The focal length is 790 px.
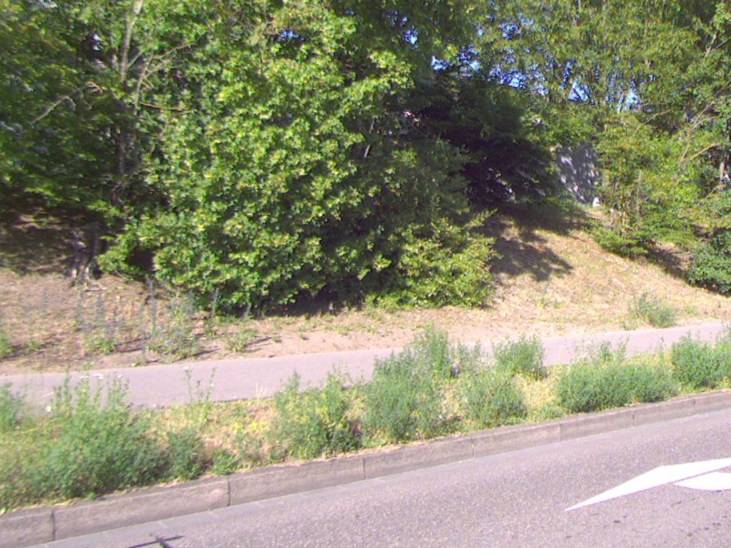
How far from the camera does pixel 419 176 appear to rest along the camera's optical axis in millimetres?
12923

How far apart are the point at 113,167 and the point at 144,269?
1.56 metres

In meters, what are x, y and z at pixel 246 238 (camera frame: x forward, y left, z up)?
(10.43, 1.48, 0.44)

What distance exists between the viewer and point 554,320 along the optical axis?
13042mm

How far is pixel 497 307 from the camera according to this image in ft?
43.5

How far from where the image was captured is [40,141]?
424 inches

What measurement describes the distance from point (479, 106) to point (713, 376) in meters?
10.2

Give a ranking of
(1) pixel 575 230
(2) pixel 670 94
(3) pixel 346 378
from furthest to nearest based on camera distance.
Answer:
(2) pixel 670 94, (1) pixel 575 230, (3) pixel 346 378

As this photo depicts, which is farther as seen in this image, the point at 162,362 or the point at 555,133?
the point at 555,133

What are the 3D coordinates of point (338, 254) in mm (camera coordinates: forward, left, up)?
(11366, 356, 271)

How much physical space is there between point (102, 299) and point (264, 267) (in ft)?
7.61

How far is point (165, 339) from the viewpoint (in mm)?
9471

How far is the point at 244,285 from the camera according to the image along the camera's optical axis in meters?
10.7

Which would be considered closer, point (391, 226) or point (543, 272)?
point (391, 226)

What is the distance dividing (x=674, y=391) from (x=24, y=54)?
334 inches

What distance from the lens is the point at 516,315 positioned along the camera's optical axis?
1305cm

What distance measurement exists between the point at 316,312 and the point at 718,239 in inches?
431

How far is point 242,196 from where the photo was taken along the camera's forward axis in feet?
33.9

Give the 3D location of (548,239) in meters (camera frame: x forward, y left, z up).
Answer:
(17.42, -4.11, 0.74)

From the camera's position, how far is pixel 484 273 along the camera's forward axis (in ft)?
42.7

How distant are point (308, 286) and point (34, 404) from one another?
500cm

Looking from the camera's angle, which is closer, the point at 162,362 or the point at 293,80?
the point at 162,362

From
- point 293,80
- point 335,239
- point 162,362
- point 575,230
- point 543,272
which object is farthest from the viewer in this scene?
point 575,230
